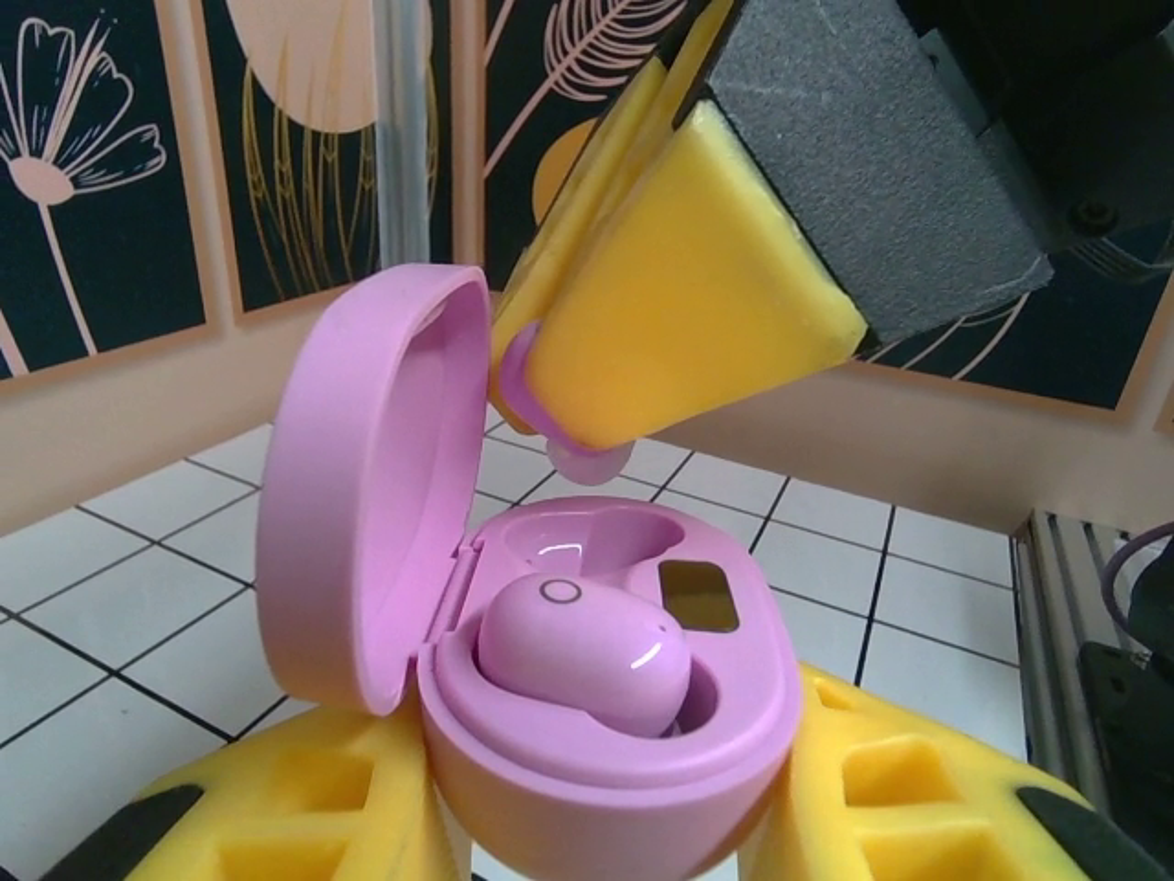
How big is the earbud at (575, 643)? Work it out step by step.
Physical span ~ 2.0 cm
Opposite edges: (487, 611), (687, 684)
Span in the image = sqrt((687 - 487)**2 + (684 - 611)**2) = 213 px
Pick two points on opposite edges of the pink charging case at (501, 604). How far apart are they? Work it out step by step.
Physical span ~ 5.6 cm
Opposite edges: (288, 382), (734, 846)
Span in the image = sqrt((734 - 288)**2 + (846 - 382)**2) = 644 px
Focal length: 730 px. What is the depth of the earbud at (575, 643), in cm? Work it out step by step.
Depth = focal length * physical span / span in the image = 730 * 2.0 / 213 = 6.9 cm
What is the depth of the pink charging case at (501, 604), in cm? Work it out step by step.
Depth = focal length * physical span / span in the image = 730 * 5.6 / 644 = 6.3 cm
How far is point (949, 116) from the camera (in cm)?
8.9
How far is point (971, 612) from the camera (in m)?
0.542
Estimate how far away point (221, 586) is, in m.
0.509
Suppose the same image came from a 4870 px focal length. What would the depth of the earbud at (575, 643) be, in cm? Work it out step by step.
Depth = focal length * physical span / span in the image = 4870 * 2.0 / 213 = 45.7 cm
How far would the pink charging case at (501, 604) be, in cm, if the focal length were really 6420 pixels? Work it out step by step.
Depth = focal length * physical span / span in the image = 6420 * 5.6 / 644 = 55.8 cm
